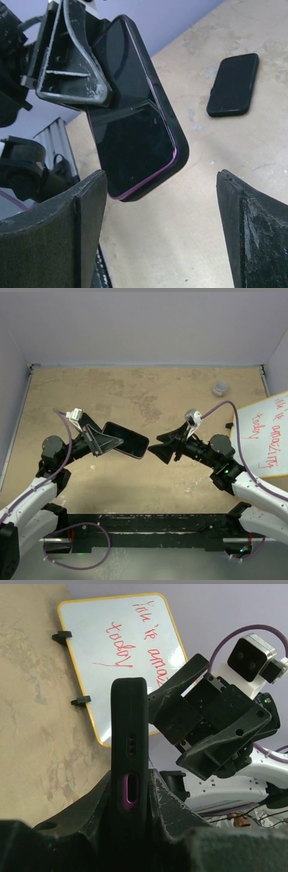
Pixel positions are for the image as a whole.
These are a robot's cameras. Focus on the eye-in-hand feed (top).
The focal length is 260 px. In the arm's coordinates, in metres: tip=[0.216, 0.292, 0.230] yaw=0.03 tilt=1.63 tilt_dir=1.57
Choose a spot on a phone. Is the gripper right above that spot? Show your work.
Phone: at (136, 129)
Where the gripper would land: (253, 277)
Gap right in the picture ≈ -0.020 m
Gap up in the picture ≈ 0.047 m
Picture right, in the arm's axes = (cos(yaw), sin(yaw)) = (cos(0.03), sin(0.03)) = (1.000, 0.030)
Picture up, in the arm's axes = (-sin(yaw), cos(yaw)) = (-0.030, 1.000)
Move = gap right × picture right + gap up × picture up = -0.020 × (1.000, 0.030) + 0.047 × (-0.030, 1.000) = (-0.021, 0.046) m
New position = tip + move = (0.216, 0.292) + (-0.021, 0.046) = (0.195, 0.338) m
Distance to move = √((-0.021)² + 0.046²) = 0.051 m
Lined up (within 0.02 m)? 0.051 ≥ 0.02, so no
